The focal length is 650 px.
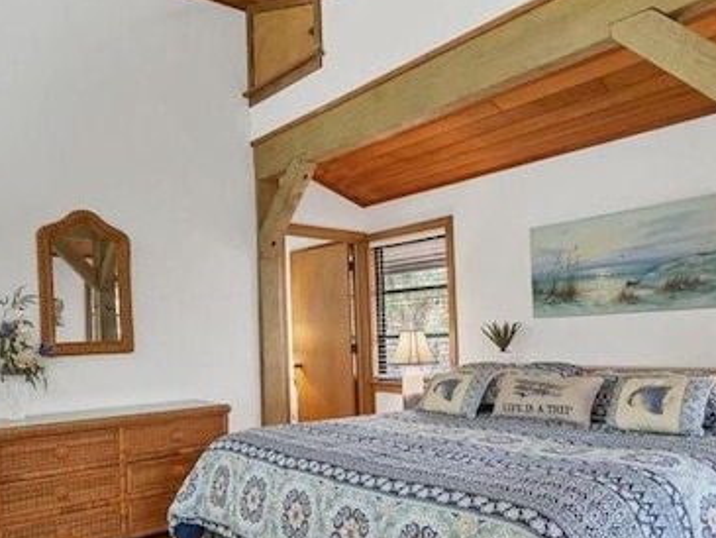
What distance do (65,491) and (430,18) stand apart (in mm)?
3253

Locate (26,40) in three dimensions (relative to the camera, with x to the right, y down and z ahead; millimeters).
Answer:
(-2015, -1371, 4135)

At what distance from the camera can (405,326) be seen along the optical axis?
5604 millimetres

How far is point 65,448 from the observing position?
11.6 ft

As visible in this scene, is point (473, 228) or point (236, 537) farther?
point (473, 228)

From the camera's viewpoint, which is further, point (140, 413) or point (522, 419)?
point (140, 413)

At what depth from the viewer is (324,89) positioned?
445cm

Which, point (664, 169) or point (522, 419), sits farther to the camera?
point (664, 169)

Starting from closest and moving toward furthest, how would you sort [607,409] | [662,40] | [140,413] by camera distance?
1. [662,40]
2. [607,409]
3. [140,413]

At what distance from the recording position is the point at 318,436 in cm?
288

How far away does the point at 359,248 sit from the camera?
235 inches

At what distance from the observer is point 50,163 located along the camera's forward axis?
4.15 meters

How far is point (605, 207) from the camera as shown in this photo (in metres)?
4.20

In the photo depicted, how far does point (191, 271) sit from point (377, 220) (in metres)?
1.85

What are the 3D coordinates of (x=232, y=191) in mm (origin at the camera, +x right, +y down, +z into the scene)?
(-948, -568, 5024)

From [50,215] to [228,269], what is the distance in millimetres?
1298

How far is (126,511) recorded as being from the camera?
146 inches

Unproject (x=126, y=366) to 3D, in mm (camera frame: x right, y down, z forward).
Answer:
(-1544, 657, 4315)

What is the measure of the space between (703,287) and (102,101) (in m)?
3.87

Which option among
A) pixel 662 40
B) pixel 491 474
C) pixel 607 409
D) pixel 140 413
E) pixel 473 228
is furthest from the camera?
pixel 473 228

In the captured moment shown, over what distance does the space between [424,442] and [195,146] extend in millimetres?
3054

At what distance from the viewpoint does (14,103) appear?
4.05m

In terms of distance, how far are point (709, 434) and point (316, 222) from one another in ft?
12.2
